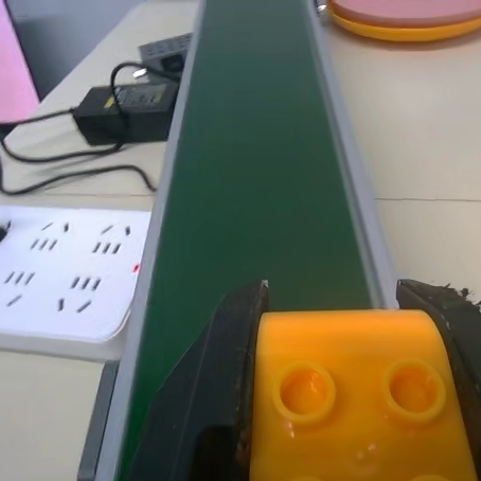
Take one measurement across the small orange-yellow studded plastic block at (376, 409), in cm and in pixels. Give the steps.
Real span ≈ 3.2 cm
Edges: (255, 409), (459, 409)
Span in the image = 459 − 255 = 204 px
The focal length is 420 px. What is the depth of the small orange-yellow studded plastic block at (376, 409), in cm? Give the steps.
Depth = focal length × real span / span in the image = 420 × 3.2 / 204 = 6.6 cm
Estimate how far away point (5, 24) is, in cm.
69.9
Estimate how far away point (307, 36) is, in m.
0.311
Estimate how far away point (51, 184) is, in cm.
35.3
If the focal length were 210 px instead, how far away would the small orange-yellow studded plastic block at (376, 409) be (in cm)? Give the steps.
Depth = focal length × real span / span in the image = 210 × 3.2 / 204 = 3.3 cm
